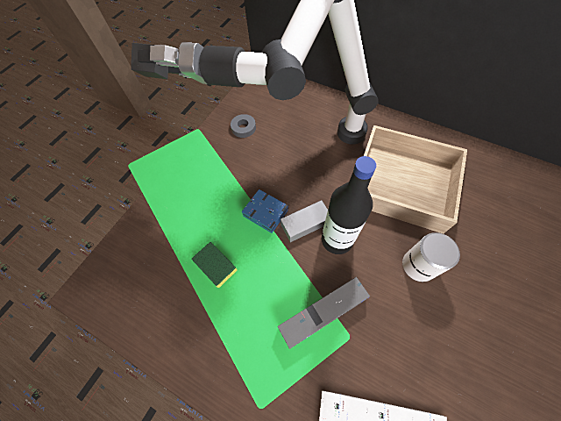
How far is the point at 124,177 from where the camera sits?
1708 mm

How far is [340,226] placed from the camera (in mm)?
545

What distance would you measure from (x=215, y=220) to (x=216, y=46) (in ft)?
1.275

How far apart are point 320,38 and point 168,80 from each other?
5.296 feet

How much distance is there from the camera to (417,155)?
0.790 m

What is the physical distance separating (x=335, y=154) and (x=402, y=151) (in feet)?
0.599

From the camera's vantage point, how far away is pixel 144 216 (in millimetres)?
741

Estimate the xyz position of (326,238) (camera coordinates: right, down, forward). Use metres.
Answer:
(0.100, 0.060, 0.638)

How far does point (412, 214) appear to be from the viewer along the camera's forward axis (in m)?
0.671

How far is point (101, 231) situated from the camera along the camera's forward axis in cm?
155.6

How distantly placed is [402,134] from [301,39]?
419mm

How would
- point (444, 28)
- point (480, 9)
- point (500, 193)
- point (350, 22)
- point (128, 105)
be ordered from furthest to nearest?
point (128, 105)
point (500, 193)
point (444, 28)
point (480, 9)
point (350, 22)

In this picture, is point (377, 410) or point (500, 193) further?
point (500, 193)

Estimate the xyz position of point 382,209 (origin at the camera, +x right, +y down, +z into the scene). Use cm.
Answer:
(24.4, -0.3, 69.9)

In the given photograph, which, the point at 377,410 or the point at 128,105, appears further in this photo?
the point at 128,105

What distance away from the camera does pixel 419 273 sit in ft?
1.984

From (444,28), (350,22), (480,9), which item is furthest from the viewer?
(444,28)

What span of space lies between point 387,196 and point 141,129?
1690 millimetres

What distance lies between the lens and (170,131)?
1855mm

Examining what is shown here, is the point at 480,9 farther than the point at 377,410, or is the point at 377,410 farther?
the point at 480,9

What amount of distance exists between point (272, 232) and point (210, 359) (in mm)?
297

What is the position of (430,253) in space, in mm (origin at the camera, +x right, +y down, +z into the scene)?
(287, 83, 559)

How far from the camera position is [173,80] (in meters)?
2.066
